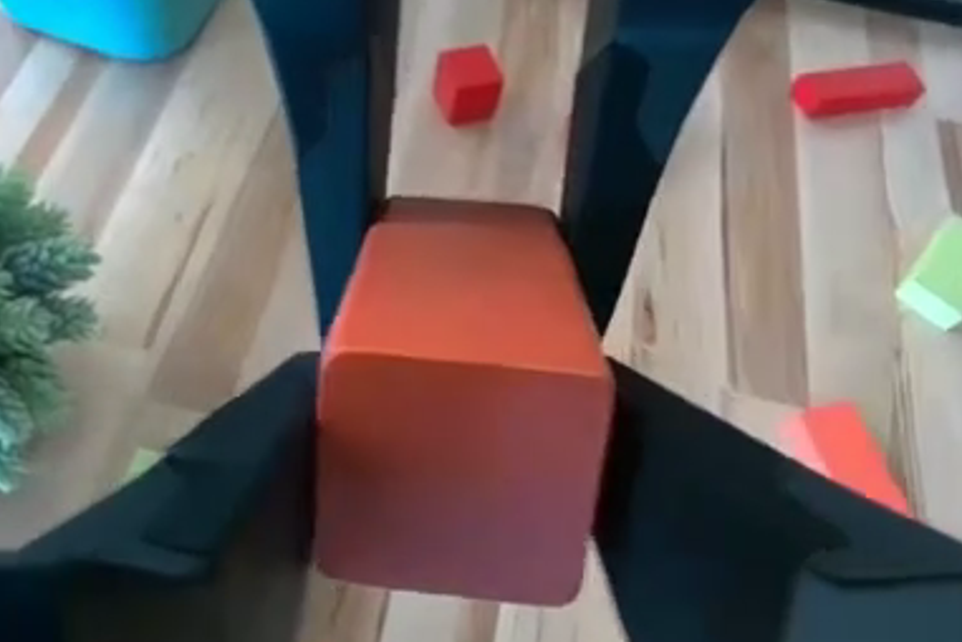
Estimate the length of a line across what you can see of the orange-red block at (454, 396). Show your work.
Real span: about 2.9 cm
Edges: (322, 382), (608, 414)
Span in the image = sqrt((608 - 322)^2 + (414 - 382)^2) = 288 px
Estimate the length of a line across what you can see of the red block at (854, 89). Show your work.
Real span: about 8.1 cm
Edges: (793, 97), (921, 81)
Span in the image = sqrt((921 - 793)^2 + (97 - 81)^2) = 129 px
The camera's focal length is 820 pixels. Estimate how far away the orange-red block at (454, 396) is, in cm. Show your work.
Depth = focal length * real span / span in the image = 820 * 2.9 / 288 = 8.3 cm
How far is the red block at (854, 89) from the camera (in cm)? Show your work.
Depth = focal length * real span / span in the image = 820 * 8.1 / 129 = 51.5 cm
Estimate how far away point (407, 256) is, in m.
0.109
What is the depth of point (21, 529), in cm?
33.4
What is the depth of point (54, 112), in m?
0.448
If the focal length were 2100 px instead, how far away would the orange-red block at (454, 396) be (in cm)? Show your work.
Depth = focal length * real span / span in the image = 2100 * 2.9 / 288 = 21.1 cm
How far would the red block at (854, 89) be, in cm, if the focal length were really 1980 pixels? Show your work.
Depth = focal length * real span / span in the image = 1980 * 8.1 / 129 = 124.3 cm
